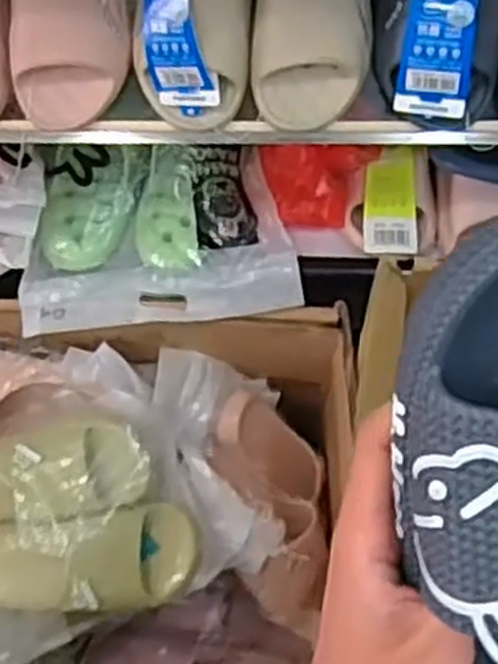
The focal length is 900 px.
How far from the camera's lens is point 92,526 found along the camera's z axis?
0.969 metres

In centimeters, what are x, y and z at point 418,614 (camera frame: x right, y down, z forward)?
(6.5, 10.8, 35.9)

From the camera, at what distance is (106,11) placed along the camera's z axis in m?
0.749

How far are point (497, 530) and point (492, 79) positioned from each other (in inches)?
21.50

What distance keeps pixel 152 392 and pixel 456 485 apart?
0.805 meters

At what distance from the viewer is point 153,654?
1.107m

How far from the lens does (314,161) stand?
0.951 m

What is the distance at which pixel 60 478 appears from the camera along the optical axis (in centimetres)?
97.0

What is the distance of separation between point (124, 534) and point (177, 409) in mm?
178

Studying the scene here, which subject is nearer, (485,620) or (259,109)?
(485,620)

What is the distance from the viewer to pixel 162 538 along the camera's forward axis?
992mm

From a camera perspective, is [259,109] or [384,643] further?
[259,109]

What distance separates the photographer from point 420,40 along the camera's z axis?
71.6 centimetres

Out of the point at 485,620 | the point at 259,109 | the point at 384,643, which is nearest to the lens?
the point at 485,620

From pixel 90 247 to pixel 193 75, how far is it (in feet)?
0.983

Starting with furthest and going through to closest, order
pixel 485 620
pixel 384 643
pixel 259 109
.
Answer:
pixel 259 109
pixel 384 643
pixel 485 620

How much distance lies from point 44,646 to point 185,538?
0.189 m

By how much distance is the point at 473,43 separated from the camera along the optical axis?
714 mm

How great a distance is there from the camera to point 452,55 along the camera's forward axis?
2.376 feet

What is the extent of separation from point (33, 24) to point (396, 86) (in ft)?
1.017

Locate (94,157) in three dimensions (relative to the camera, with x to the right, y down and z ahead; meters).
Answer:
(-0.171, -0.194, 0.982)

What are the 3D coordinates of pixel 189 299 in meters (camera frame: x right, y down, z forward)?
(-0.066, -0.037, 0.985)
